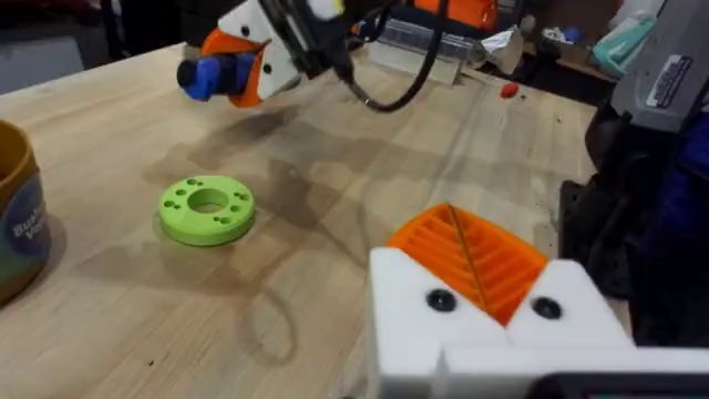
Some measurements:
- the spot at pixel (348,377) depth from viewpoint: 12 in
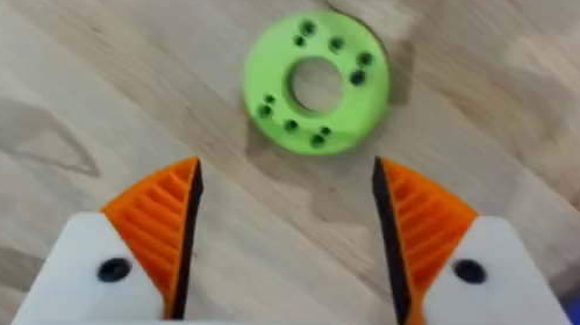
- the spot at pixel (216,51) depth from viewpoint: 11 in
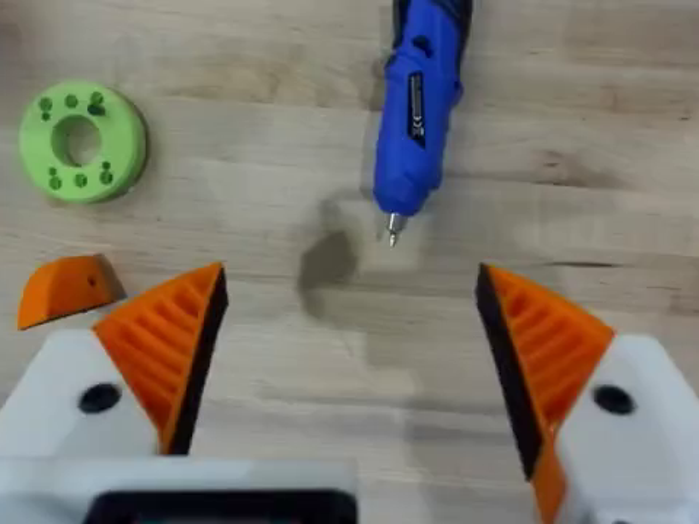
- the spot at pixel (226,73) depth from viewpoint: 16 in
